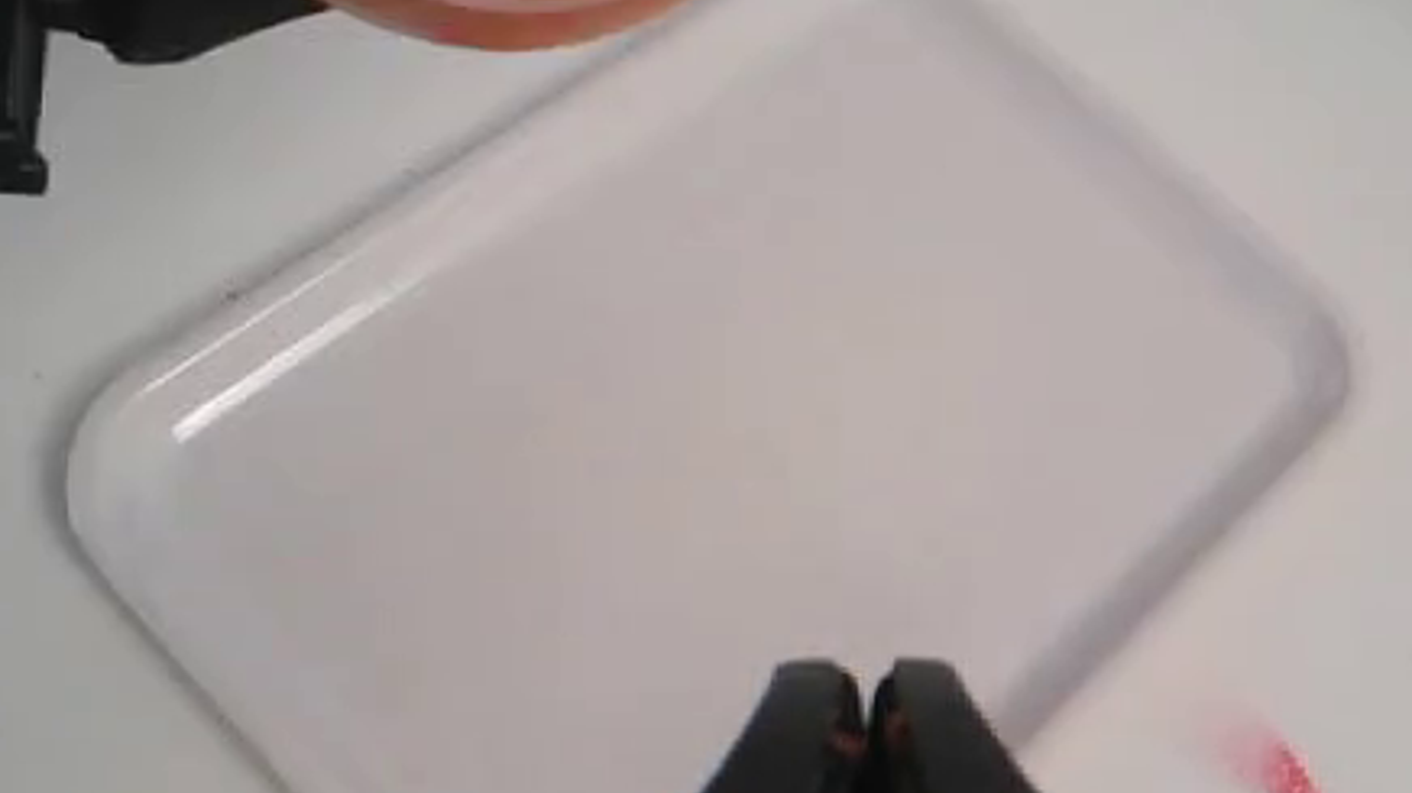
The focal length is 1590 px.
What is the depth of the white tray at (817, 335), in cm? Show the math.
True span ≈ 26.7 cm
Edges: (266, 758), (1164, 173)
Span in the image = sqrt((1164 - 266)^2 + (758 - 173)^2) = 1072 px
Distance from the camera = focal length * true span / span in the image = 1590 * 26.7 / 1072 = 39.6 cm
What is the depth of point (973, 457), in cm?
38.5
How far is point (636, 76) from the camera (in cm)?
41.7
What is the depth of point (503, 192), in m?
0.396
